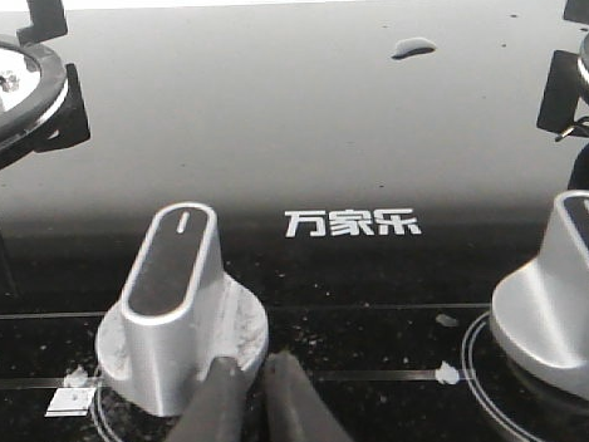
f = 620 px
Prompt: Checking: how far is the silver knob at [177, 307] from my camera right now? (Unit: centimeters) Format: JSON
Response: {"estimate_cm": 13.2}

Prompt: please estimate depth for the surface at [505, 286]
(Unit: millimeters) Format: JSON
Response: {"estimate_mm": 165}

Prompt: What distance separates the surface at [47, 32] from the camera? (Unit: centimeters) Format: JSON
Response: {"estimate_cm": 35.3}

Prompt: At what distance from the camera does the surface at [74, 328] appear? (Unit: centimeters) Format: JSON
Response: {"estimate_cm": 18.2}

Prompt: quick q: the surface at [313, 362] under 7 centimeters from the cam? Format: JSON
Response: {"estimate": false}

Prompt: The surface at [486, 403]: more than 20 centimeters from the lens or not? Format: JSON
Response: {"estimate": false}

